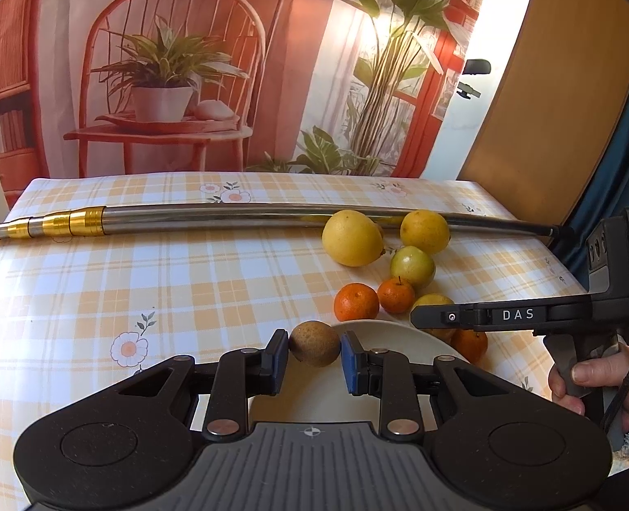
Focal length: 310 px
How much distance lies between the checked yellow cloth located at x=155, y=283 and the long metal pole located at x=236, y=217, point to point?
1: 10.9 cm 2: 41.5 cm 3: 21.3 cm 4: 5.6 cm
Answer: 1
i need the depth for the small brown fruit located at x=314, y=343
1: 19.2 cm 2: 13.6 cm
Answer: 2
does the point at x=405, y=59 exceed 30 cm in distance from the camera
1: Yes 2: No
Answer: 1
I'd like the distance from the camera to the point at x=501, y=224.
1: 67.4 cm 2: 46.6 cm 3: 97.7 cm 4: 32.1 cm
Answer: 2
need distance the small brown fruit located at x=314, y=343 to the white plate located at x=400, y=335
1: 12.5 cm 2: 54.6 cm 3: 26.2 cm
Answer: 1
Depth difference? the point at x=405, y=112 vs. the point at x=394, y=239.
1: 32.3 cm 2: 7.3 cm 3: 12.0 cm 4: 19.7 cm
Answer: 1
